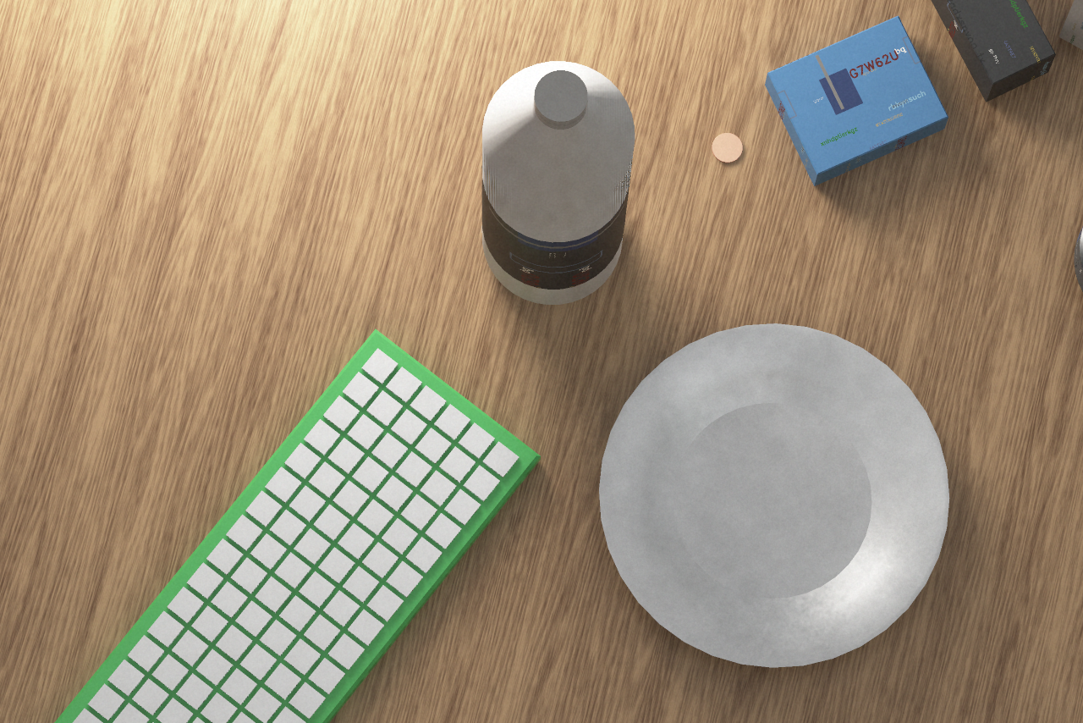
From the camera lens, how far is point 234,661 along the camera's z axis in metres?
2.74

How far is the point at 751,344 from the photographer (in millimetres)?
2785

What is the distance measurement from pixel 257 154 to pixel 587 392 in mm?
257

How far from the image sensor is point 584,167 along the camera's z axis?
2.56 metres

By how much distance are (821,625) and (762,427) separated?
0.426ft

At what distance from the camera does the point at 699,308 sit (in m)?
2.81

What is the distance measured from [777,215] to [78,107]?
1.457ft

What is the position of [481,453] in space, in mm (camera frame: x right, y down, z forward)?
(-37, 56, 2769)

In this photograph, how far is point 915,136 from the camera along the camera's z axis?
2.82 m

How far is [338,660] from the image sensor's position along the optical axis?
2739mm

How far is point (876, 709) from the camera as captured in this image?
2.75 metres

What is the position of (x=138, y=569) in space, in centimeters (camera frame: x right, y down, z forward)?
(-24.8, 12.8, 276.7)

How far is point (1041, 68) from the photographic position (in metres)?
2.83

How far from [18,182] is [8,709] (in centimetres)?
33.3

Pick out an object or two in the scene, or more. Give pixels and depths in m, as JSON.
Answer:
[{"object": "coin", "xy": [727, 147], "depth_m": 2.831}, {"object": "box", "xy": [856, 101], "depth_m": 2.812}]
